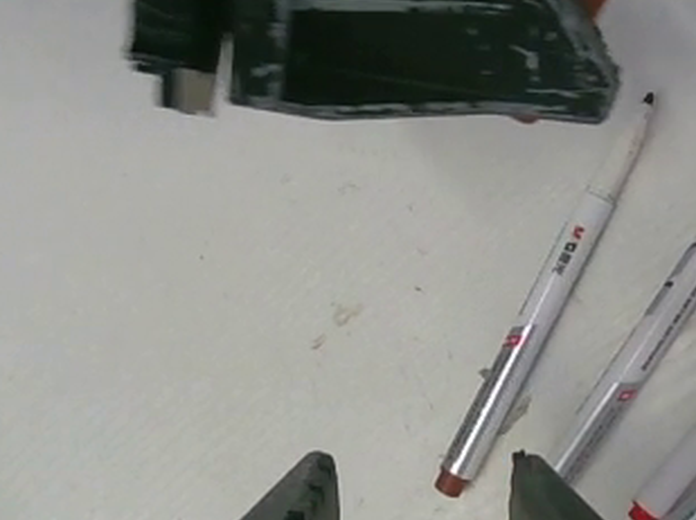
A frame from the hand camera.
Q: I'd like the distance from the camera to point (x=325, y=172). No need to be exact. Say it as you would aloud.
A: thirty centimetres
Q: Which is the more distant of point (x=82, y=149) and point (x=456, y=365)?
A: point (x=82, y=149)
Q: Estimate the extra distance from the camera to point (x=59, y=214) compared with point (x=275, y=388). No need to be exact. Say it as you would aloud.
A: six centimetres
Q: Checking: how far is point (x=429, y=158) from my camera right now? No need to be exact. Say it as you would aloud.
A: twenty-eight centimetres
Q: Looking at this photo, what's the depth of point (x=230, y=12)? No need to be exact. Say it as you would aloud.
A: seventeen centimetres
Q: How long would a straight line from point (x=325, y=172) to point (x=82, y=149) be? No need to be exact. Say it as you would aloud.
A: eleven centimetres
